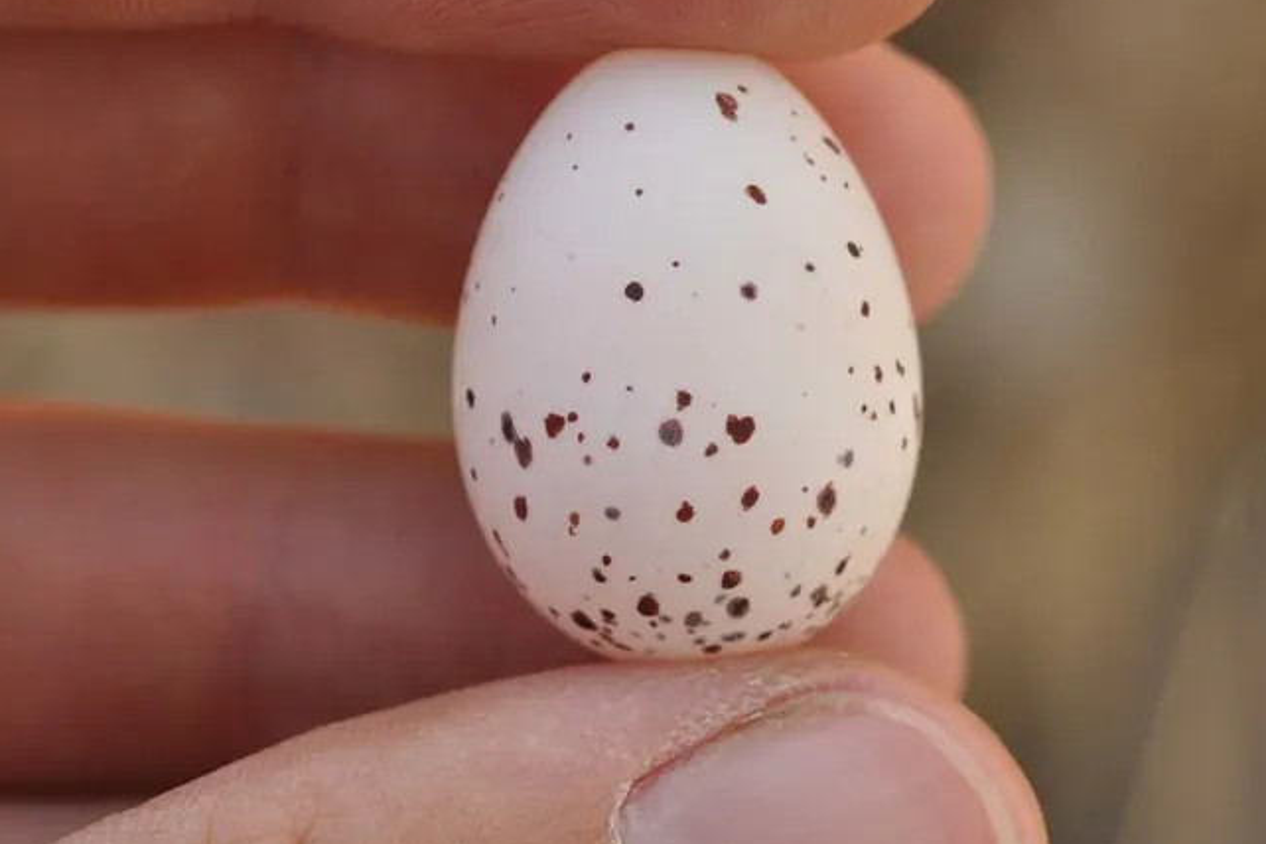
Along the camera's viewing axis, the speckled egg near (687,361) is 0.092 m out.
